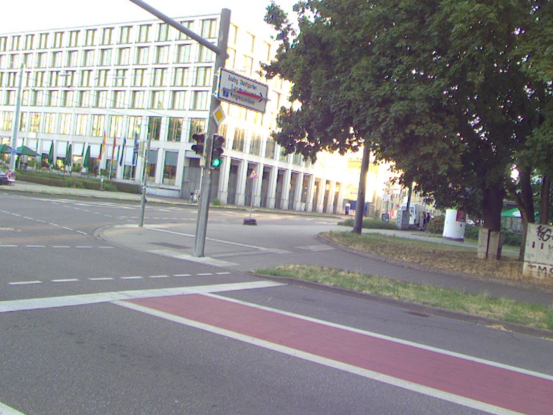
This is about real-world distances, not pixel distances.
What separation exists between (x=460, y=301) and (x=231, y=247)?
824 centimetres

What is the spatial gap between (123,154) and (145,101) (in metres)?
10.5

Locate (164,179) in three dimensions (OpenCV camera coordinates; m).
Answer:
(-14.67, -3.56, 72.99)

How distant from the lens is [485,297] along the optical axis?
40.8ft

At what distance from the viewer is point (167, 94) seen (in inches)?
2879

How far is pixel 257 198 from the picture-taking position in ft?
257

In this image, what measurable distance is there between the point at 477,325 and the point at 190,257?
7.73m

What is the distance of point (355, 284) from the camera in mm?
12182

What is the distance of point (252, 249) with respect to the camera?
700 inches

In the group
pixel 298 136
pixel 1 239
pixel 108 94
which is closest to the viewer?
pixel 1 239

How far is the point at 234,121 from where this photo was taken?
238ft

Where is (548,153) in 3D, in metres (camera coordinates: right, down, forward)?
(6.29, -1.20, 12.50)

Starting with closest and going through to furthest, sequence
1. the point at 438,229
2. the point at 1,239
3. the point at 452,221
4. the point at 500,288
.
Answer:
1. the point at 1,239
2. the point at 500,288
3. the point at 452,221
4. the point at 438,229

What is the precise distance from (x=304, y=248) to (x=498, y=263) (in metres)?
6.61

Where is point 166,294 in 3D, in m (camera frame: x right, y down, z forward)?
(-1.74, 1.34, 8.78)

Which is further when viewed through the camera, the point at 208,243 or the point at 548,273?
the point at 208,243

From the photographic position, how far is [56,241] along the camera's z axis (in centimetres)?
1469

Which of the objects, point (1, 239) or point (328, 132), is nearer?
point (1, 239)

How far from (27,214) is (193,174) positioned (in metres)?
50.1

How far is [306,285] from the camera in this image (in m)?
11.8

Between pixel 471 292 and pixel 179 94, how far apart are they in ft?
208

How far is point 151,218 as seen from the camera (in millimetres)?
27057
